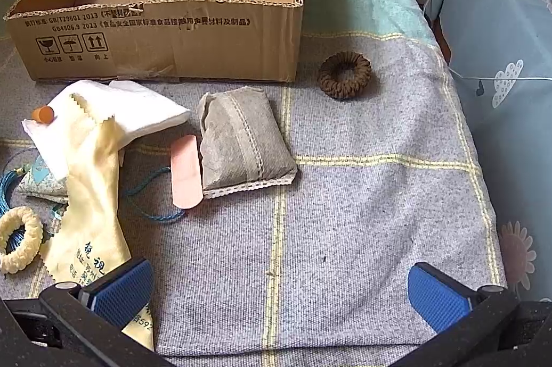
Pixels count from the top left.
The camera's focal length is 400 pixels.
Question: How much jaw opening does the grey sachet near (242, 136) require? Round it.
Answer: approx. 6cm

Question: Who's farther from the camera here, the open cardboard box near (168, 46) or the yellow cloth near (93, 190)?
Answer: the open cardboard box

